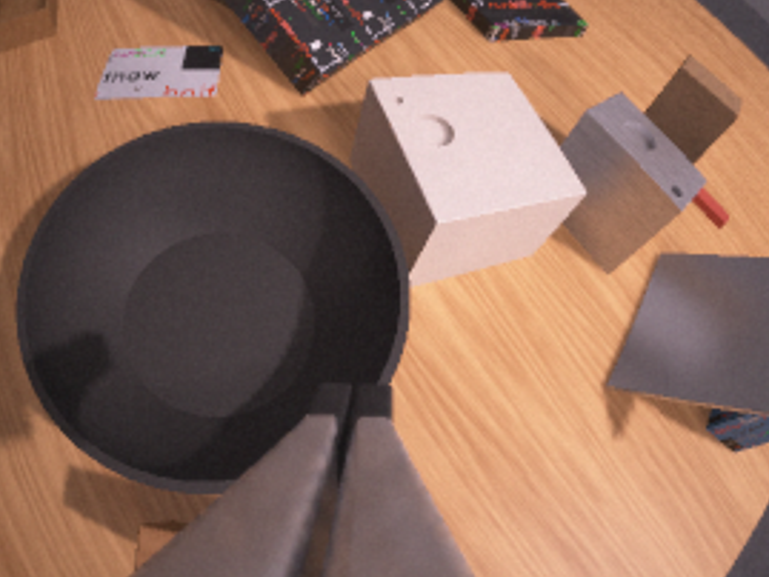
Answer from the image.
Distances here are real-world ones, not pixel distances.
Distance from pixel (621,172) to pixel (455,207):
11.1 centimeters
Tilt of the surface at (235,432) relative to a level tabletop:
43°
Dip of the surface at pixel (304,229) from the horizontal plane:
45°
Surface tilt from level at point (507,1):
0°
